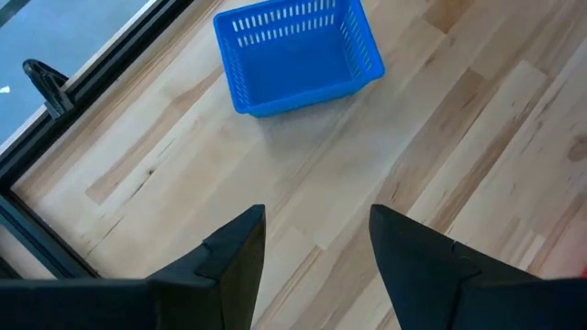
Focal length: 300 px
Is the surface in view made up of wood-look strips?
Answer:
Yes, it has a wood-grain strip pattern.
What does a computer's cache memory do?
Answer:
It keeps frequently used data close to the processor so it can be accessed faster.
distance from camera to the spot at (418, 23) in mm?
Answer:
364 mm.
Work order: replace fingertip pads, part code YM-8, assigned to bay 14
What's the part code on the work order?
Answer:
The part code is YM-8.
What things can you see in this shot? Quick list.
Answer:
Blue basket, wooden surface, black gripper fingers, dark frame
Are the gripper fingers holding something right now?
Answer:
No, nothing between them.
